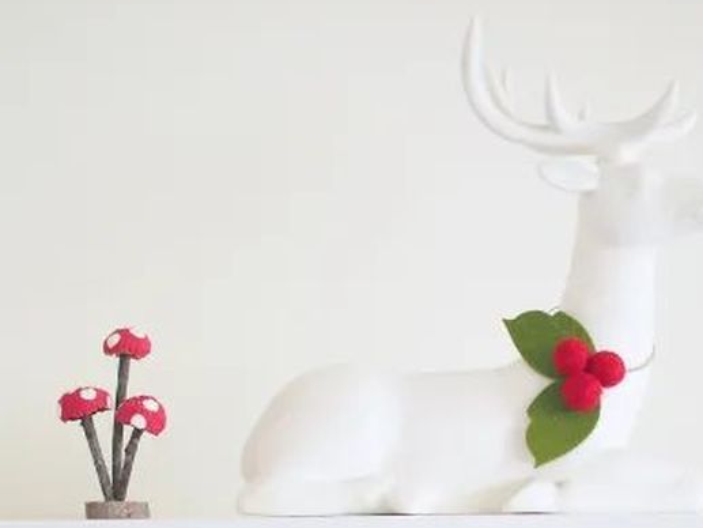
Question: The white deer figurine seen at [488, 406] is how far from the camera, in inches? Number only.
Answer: 43.1

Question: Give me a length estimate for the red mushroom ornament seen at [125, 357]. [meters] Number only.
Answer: 0.099

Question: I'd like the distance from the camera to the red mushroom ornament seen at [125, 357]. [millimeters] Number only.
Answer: 1185

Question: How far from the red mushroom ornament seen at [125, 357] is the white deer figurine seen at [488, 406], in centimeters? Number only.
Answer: 23.4

